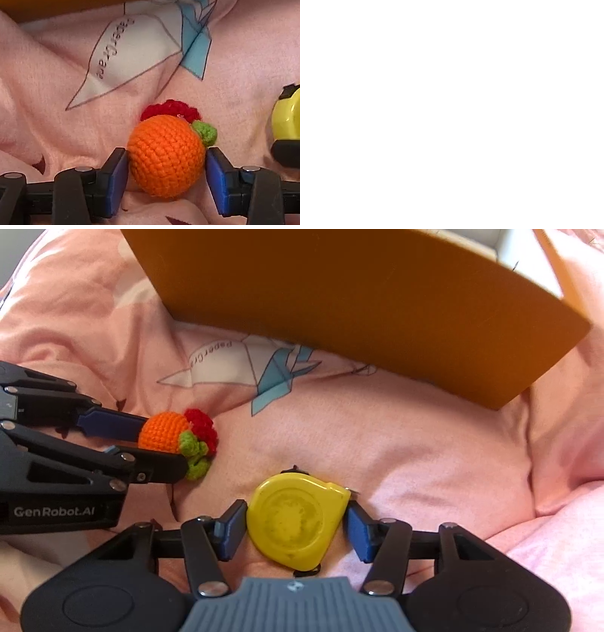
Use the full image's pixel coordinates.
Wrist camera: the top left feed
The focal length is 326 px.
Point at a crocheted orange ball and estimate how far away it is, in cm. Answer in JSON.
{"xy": [164, 161], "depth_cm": 13.1}
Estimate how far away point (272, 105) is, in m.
0.196
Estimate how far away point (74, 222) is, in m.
0.071
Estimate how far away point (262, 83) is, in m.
0.201
